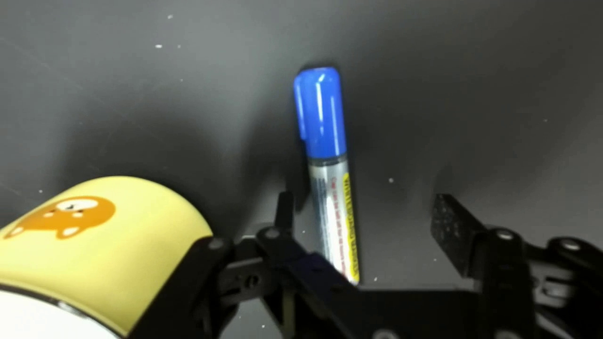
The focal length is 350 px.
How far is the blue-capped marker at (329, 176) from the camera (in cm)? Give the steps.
Physical size ≈ 1.8 cm
Opposite edges: (310, 179), (349, 175)
Apparent size = √((349 − 310)² + (179 − 175)²) = 39 px
Distance = focal length × physical size ÷ apparent size = 350 × 1.8 ÷ 39 = 16.2 cm
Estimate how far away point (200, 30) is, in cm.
14.7
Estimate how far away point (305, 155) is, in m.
0.166
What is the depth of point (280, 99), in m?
0.156
